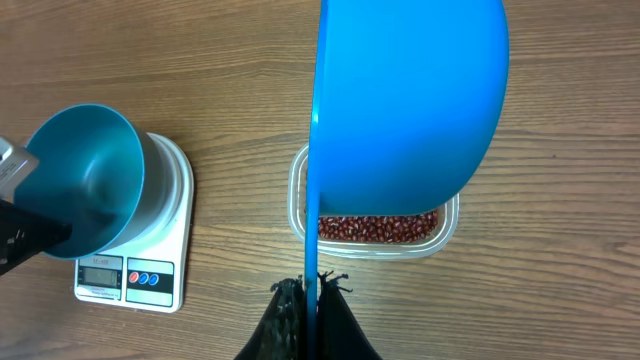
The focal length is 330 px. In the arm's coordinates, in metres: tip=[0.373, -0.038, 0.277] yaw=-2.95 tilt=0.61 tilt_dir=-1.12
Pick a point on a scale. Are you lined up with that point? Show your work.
Scale: at (130, 276)
Going straight down, the gripper lands at: (358, 252)
Gap right in the picture ≈ -0.286 m
Gap up in the picture ≈ -0.039 m
Picture right, in the arm's axes = (cos(yaw), sin(yaw)) = (cos(-2.95), sin(-2.95)) = (-0.982, -0.190)
Picture up, in the arm's axes = (-sin(yaw), cos(yaw)) = (0.190, -0.982)
Move = gap right × picture right + gap up × picture up = -0.286 × (-0.982, -0.190) + (-0.039) × (0.190, -0.982) = (0.273, 0.093) m
Goal = tip + move = (0.373, -0.038) + (0.273, 0.093) = (0.646, 0.055) m
Distance to move = √(0.273² + 0.093²) = 0.288 m
Lined up (within 0.02 m)? 0.288 ≥ 0.02, so no
